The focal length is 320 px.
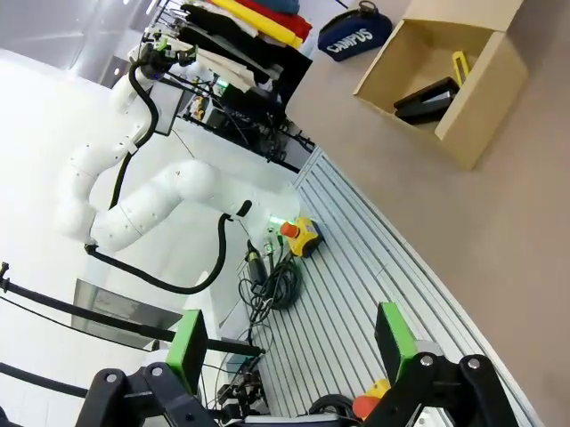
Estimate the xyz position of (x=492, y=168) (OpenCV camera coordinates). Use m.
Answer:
(0.272, -0.069, 0.361)

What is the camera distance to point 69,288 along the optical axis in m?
2.024

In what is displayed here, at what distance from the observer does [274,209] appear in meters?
0.931

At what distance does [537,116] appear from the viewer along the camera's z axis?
313 millimetres

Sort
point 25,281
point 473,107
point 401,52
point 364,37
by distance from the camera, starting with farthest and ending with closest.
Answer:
1. point 25,281
2. point 364,37
3. point 401,52
4. point 473,107

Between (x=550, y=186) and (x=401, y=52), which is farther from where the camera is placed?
(x=401, y=52)

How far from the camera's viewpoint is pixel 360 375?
593 mm

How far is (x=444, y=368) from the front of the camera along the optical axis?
0.091 metres

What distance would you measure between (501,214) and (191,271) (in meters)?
2.195

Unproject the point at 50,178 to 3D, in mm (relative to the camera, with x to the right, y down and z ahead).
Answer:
(-1438, -261, 1598)

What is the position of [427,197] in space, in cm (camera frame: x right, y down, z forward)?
(20.9, -3.6, 44.7)

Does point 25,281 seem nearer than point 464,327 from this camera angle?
No

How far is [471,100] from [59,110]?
1.930m

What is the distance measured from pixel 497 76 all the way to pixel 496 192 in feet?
0.496

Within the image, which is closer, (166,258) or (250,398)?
(250,398)

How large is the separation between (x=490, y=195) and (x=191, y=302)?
1.158 m

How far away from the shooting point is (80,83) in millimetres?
1472

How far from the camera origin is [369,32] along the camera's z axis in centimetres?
63.3

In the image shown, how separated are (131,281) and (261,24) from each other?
191.5 centimetres

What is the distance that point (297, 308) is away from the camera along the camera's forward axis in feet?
2.775

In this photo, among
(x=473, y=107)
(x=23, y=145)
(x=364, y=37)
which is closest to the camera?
(x=473, y=107)

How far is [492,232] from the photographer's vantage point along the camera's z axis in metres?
0.340

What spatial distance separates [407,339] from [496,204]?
1.089ft
